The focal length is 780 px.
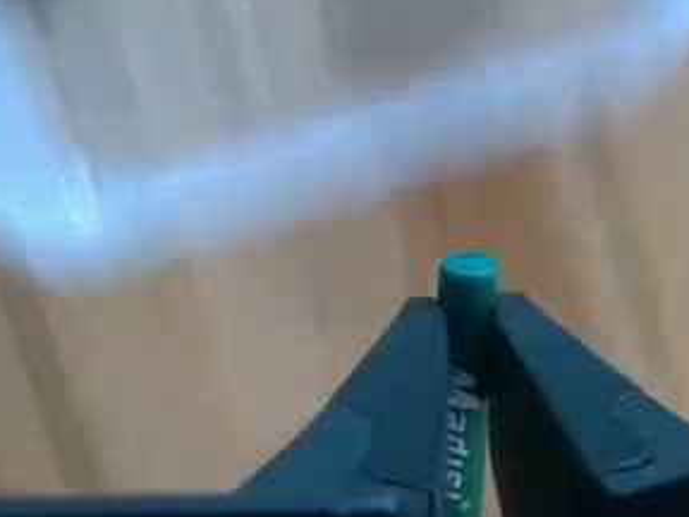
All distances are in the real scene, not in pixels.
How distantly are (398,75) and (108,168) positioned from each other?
0.07m

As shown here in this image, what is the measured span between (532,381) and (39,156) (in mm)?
135

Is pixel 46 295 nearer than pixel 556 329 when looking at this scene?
No

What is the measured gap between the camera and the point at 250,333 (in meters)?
0.18

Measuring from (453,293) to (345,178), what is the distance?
3.10 inches

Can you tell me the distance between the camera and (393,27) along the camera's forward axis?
171 millimetres

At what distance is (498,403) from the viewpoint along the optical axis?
0.286ft

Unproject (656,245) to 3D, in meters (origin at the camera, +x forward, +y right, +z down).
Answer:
(0.174, 0.071, -0.003)

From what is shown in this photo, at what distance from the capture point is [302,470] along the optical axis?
6.2cm

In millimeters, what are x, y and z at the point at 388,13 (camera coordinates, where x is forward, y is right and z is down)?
(171, 10, -55)

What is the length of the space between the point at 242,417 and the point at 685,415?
101 mm

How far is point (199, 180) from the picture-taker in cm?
17.5

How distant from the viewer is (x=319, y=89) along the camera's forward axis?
0.568 feet

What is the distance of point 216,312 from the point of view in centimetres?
17.7

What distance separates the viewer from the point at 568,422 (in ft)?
0.22

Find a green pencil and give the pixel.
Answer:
(465, 388)

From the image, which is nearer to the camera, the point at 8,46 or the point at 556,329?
the point at 556,329
